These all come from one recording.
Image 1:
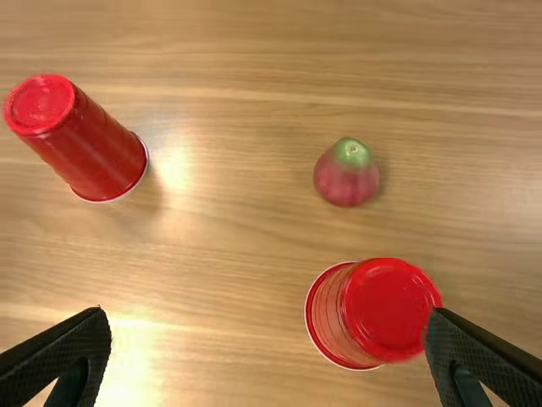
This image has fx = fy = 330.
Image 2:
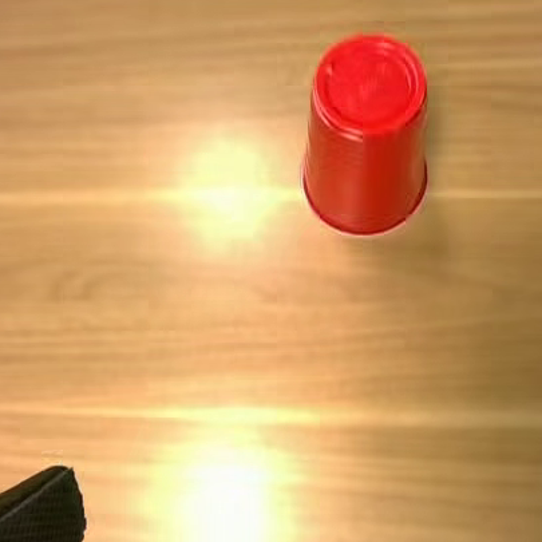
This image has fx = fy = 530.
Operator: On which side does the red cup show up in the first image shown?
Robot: Left.
